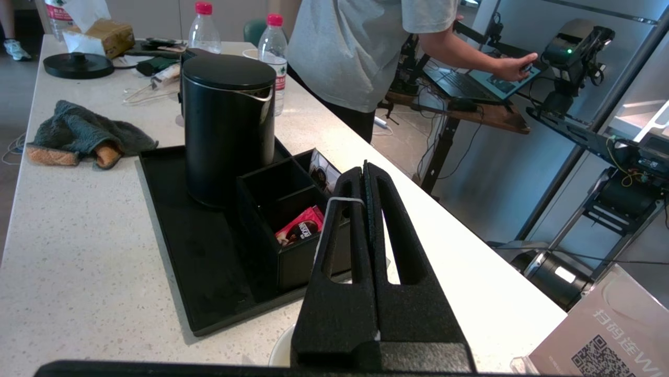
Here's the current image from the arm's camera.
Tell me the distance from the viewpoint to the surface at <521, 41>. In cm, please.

about 144.5 centimeters

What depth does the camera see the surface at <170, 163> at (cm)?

about 56.8 centimeters

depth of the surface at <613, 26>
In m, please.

about 1.137 meters

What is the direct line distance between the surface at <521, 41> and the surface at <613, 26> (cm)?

about 35.0 centimeters

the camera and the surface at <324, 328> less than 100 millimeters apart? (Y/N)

Y

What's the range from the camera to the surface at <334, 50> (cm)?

about 94.0 centimeters

